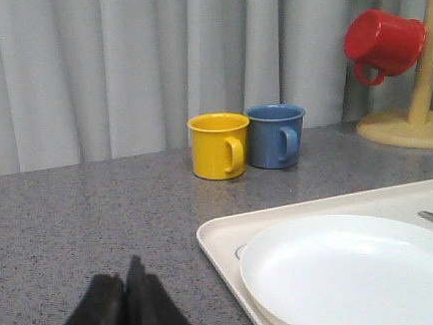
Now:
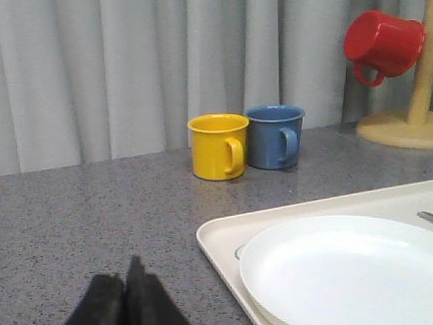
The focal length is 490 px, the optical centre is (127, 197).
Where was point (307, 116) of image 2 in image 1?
[307, 116]
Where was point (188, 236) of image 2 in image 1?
[189, 235]
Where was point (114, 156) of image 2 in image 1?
[114, 156]
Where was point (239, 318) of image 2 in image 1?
[239, 318]
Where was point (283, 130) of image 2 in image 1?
[283, 130]
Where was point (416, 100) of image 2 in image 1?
[417, 100]
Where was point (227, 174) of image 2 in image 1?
[227, 173]
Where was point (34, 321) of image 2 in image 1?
[34, 321]
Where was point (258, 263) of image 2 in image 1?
[258, 263]
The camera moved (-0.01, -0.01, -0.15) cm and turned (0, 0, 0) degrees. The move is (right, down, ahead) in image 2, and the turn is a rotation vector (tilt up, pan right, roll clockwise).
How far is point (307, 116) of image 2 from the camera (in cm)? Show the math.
Same point in image 1: (307, 116)
Lens distortion: small
Without the rotation = (307, 116) rotated by (0, 0, 0) degrees = (307, 116)
Shift in x = 307 − 307 = 0 px, too small to triangulate
Estimated depth ≈ 77.7 cm
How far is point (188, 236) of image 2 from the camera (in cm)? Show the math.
Same point in image 1: (189, 235)
Lens distortion: small
Without the rotation = (189, 235) rotated by (0, 0, 0) degrees = (189, 235)
Shift in x = 189 − 188 = 1 px, too small to triangulate
Estimated depth ≈ 50.6 cm
